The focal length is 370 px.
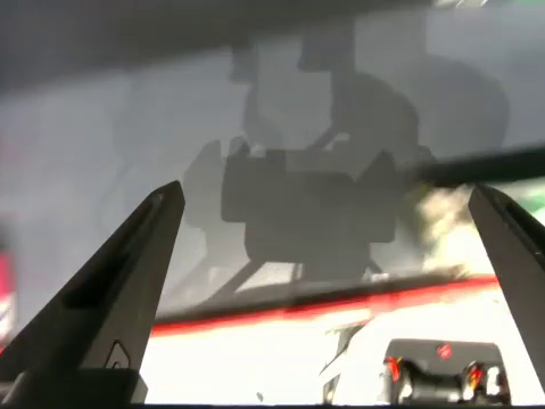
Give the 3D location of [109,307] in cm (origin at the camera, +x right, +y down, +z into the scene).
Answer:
(-3.4, 2.2, 8.1)

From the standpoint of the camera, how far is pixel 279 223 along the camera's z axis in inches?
7.82

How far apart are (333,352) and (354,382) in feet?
0.07

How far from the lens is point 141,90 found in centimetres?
21.2

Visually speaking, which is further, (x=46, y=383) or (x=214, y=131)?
(x=214, y=131)

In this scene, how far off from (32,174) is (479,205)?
0.23 meters

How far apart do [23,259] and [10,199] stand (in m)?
0.03

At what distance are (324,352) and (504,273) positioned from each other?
0.12m

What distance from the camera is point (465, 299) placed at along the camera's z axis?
7.31 inches

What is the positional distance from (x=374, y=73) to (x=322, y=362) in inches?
6.20

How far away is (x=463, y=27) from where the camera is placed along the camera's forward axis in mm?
186

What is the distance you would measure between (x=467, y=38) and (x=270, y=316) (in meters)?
0.18

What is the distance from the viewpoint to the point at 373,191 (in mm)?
192

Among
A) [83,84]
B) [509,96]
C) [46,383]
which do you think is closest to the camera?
[46,383]

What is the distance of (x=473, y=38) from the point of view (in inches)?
7.30

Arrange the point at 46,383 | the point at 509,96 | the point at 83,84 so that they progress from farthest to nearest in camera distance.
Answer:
the point at 83,84 → the point at 509,96 → the point at 46,383

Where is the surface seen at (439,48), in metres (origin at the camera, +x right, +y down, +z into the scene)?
(0.088, -0.081, 0.188)

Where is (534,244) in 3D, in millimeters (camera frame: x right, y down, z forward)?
(67, 10, 89)

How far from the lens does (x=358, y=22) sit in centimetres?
19.5

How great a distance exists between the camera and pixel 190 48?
8.19 inches

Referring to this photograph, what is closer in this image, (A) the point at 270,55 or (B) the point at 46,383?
(B) the point at 46,383

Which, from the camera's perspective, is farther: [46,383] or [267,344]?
[267,344]

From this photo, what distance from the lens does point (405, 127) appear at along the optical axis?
0.19 metres
